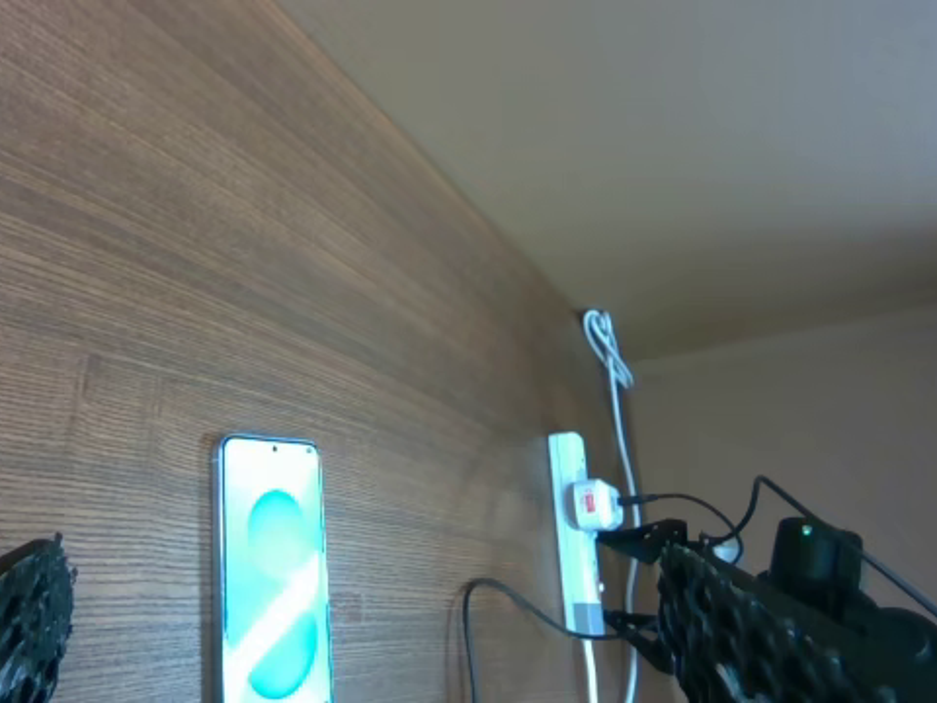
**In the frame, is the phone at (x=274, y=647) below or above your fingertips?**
below

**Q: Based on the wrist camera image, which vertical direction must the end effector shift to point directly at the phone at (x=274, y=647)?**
down

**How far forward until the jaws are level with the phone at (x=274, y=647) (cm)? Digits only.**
13.0

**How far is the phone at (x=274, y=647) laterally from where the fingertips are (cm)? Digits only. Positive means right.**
-4.7

